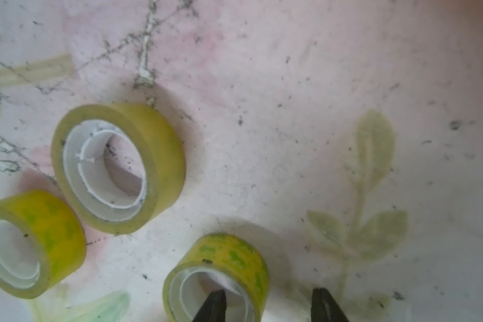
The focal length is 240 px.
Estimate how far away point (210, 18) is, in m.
0.08
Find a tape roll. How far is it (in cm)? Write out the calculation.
Position in the image: (115, 199)
Edges: (65, 196), (169, 125)
Size in the image = sqrt((169 - 65)**2 + (196 - 125)**2) = 126 px
Real size ~ 4.8 cm
Distance from the camera = focal length * real size / size in the image = 240 * 4.8 / 126 = 9.1 cm
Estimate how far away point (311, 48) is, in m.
0.08
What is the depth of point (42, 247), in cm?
10.6
